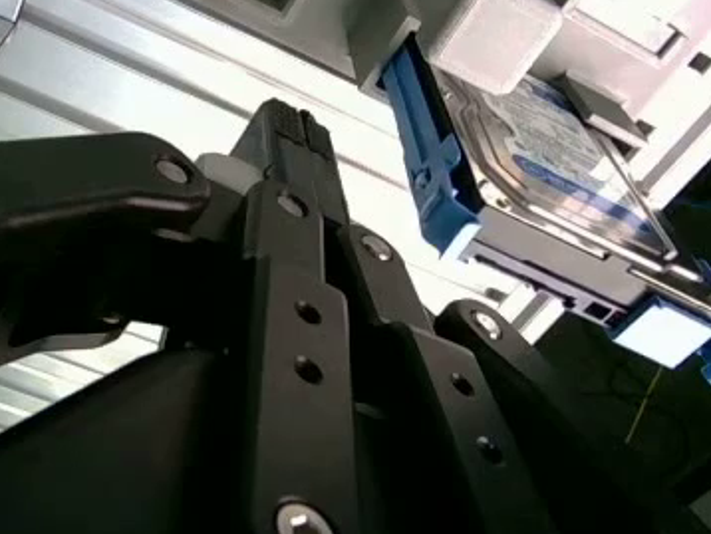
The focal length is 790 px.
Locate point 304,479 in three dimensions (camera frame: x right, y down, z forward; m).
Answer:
(-0.005, 0.019, 0.071)

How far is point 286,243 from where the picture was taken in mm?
111

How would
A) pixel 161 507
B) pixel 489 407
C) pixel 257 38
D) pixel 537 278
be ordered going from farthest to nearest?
pixel 257 38, pixel 537 278, pixel 489 407, pixel 161 507

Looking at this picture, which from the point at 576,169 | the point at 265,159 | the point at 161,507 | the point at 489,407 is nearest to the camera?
the point at 161,507

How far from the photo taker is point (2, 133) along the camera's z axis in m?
0.37

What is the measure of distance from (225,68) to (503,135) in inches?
5.78

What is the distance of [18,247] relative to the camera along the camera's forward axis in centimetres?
8.8

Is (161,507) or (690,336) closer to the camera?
(161,507)

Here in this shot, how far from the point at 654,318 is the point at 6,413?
403mm

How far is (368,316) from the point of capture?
0.11 meters

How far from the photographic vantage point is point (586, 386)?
5.608 ft

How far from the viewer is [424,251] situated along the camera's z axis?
43.9 cm

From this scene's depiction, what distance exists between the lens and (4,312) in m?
0.09

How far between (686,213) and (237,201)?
1.47 metres

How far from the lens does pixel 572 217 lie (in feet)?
0.83

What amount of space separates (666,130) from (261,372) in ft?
1.22

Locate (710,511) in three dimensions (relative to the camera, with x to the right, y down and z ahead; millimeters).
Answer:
(782, 541, 1913)

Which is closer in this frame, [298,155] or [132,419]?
[132,419]

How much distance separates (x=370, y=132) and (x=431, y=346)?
296 mm

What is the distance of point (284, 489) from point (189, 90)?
32.3 cm

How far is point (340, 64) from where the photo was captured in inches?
14.29

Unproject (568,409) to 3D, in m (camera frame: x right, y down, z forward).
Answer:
(0.029, 0.019, 0.114)

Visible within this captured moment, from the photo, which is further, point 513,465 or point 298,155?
point 298,155
